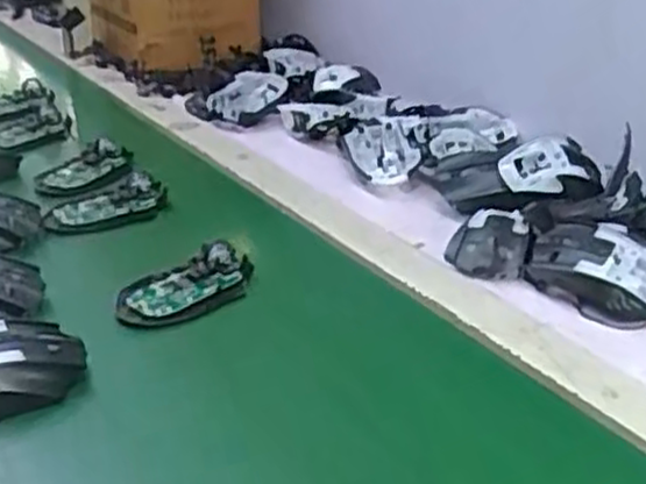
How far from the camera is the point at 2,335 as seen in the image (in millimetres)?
599

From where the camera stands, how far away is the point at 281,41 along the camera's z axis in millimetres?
1285

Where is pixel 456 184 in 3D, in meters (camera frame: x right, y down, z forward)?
(0.127, -0.055, 0.806)

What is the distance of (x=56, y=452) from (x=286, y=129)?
0.57 metres

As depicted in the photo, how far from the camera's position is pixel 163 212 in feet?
2.78

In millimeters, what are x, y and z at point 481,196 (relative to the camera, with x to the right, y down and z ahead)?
(149, -43, 798)

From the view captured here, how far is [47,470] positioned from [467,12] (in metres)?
0.83

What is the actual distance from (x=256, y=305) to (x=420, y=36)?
63.8 cm

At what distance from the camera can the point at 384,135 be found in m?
0.96

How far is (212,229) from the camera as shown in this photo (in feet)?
2.69

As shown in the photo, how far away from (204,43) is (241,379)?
739 millimetres

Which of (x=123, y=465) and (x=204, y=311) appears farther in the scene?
(x=204, y=311)

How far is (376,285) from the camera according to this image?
2.331 ft

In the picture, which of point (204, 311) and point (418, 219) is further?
point (418, 219)

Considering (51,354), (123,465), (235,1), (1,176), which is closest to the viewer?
(123,465)

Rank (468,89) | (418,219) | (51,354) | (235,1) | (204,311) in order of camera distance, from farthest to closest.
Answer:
(235,1) → (468,89) → (418,219) → (204,311) → (51,354)

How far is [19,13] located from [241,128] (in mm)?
764

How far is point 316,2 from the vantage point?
1.28 meters

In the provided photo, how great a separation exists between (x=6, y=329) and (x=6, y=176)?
0.36 m

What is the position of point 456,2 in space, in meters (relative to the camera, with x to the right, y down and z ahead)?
(0.181, -0.324, 1.143)

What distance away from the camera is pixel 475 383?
1.972ft

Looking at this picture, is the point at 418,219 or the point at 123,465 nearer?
the point at 123,465

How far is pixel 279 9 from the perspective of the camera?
131.9cm
